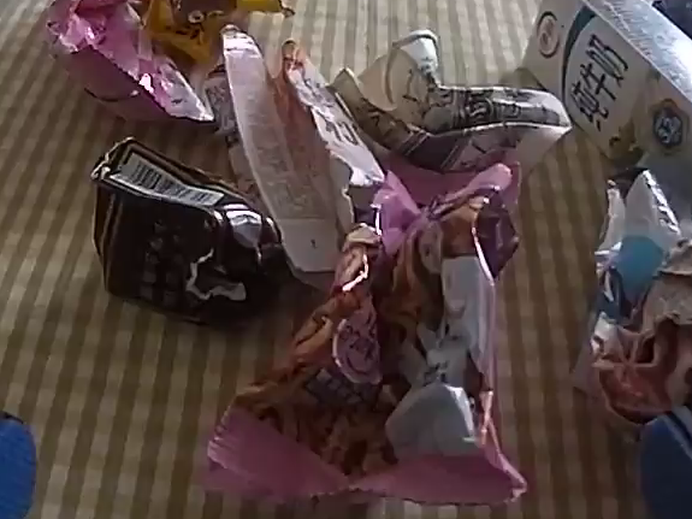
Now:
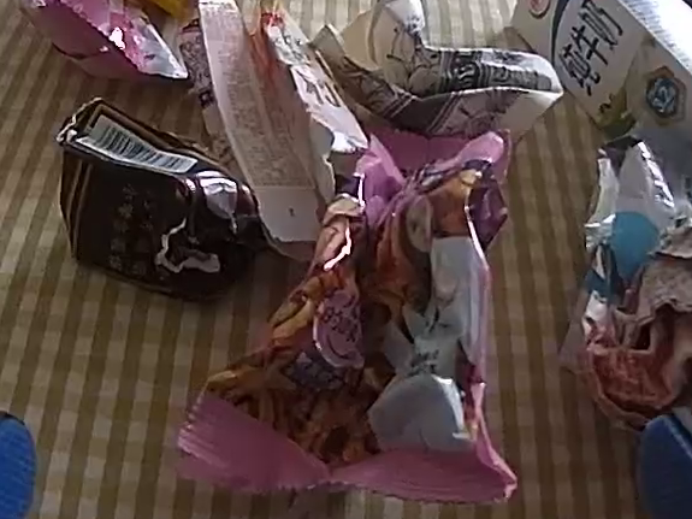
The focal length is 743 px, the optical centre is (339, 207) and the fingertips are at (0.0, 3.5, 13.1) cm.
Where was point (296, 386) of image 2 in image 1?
[318, 402]
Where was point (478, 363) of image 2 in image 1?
[486, 373]
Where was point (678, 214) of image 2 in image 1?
[681, 237]
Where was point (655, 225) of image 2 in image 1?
[659, 248]
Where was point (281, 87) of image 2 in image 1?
[302, 127]
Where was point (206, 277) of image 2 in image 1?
[233, 305]
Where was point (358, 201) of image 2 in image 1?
[375, 230]
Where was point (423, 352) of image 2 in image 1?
[434, 363]
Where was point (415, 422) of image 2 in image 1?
[429, 430]
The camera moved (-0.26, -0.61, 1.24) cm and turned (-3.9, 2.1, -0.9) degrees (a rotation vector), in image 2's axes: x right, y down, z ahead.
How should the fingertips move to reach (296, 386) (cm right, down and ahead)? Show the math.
Same point in image 1: (318, 402)
Lens distortion: small
With the camera's turn undone = (318, 402) rotated by (3.9, -2.1, 0.9) degrees = (289, 349)
Shift in y = 349 - 386 = -37 px
Pixels from centre = 349 - 207 = 142 px
Depth = (focal length · move down - pixels from centre · move ahead) / shift = (743 · (-0.61) - 142 · 1.24) / (-37) = (-453.23 - 176.08) / (-37) = -629.31 / (-37) = 17.0 cm
Right of the camera = (x - centre x) · depth / focal length = (296 - 339) · 17.0 / 743 = -1.0 cm
Down from the camera = (y - centre y) · depth / focal length = (386 - 207) · 17.0 / 743 = 4.1 cm
Offset = (right, down, depth) - fingertips = (-1.0, 4.1, 17.0) - (0.0, 3.5, 13.1) = (-1.0, 0.6, 3.9) cm
Would closing now pinch that exact spot? no
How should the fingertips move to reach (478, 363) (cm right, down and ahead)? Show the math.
Same point in image 1: (486, 373)
Lens distortion: small
With the camera's turn undone = (486, 373) rotated by (3.9, -2.1, 0.9) degrees = (454, 322)
Shift in y = 322 - 363 = -41 px
Pixels from centre = 322 - 207 = 115 px
Depth = (focal length · move down - pixels from centre · move ahead) / shift = (743 · (-0.61) - 115 · 1.24) / (-41) = (-453.23 - 142.6) / (-41) = -595.83 / (-41) = 14.5 cm
Right of the camera = (x - centre x) · depth / focal length = (478 - 339) · 14.5 / 743 = 2.7 cm
Down from the camera = (y - centre y) · depth / focal length = (363 - 207) · 14.5 / 743 = 3.0 cm
Offset = (right, down, depth) - fingertips = (2.7, 3.0, 14.5) - (0.0, 3.5, 13.1) = (2.7, -0.5, 1.4) cm
Would closing now pinch that exact spot? maybe
